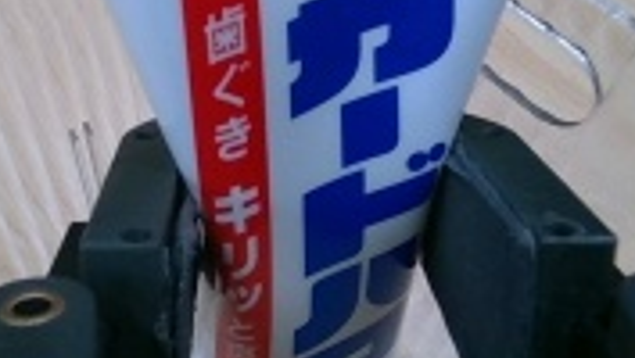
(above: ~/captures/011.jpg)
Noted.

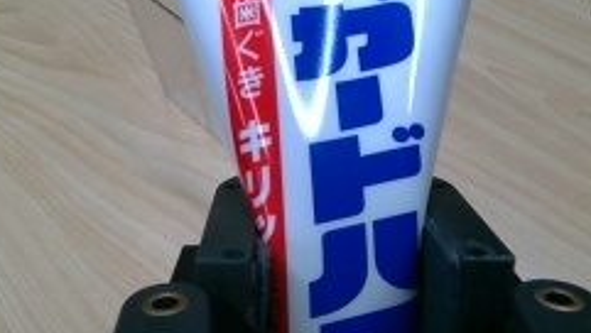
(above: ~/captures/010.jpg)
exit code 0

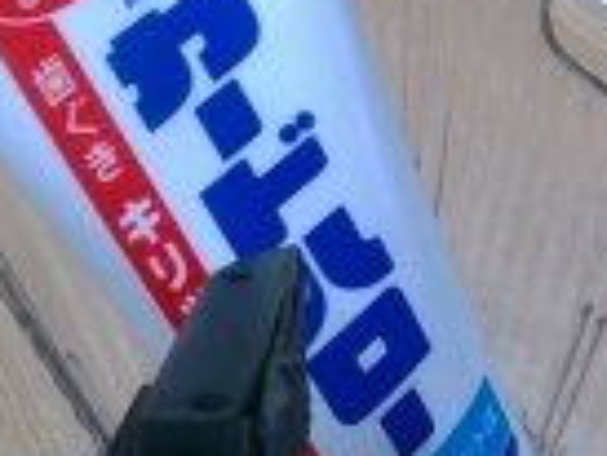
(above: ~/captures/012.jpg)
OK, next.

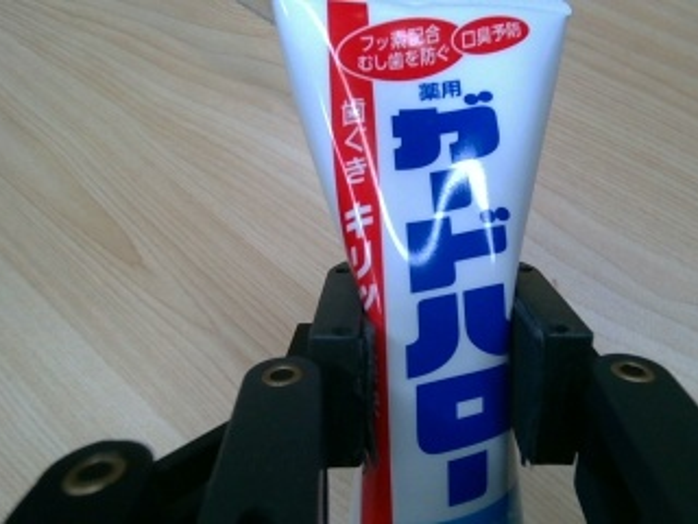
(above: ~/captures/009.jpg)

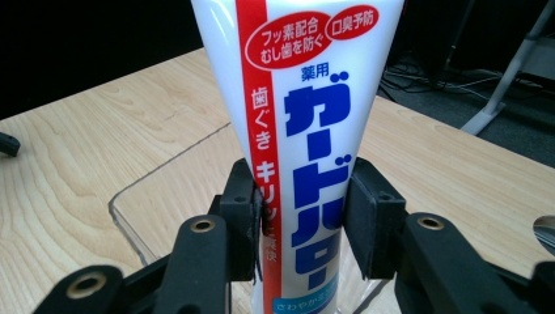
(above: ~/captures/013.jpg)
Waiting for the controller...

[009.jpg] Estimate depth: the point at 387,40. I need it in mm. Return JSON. {"result_mm": 75}
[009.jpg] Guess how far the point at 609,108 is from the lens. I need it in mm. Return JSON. {"result_mm": 222}
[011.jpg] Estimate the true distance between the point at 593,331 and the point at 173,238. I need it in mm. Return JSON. {"result_mm": 40}
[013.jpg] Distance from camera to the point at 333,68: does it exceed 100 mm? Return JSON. {"result": false}
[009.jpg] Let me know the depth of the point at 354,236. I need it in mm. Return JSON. {"result_mm": 80}
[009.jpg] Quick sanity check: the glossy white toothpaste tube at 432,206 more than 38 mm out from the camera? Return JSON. {"result": true}
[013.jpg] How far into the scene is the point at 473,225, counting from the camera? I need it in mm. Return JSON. {"result_mm": 237}
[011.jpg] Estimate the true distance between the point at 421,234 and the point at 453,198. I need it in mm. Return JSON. {"result_mm": 8}
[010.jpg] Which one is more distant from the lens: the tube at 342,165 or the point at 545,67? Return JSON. {"result": "point at 545,67"}
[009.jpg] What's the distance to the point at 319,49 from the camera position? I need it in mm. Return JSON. {"result_mm": 76}
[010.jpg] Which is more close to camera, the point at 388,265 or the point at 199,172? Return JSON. {"result": "point at 388,265"}
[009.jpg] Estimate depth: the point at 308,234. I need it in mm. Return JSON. {"result_mm": 222}
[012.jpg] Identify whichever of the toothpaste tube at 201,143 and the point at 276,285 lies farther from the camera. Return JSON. {"result": "toothpaste tube at 201,143"}
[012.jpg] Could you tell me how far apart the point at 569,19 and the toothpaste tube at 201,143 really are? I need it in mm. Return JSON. {"result_mm": 59}
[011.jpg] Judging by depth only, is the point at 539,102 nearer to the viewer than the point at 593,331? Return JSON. {"result": false}
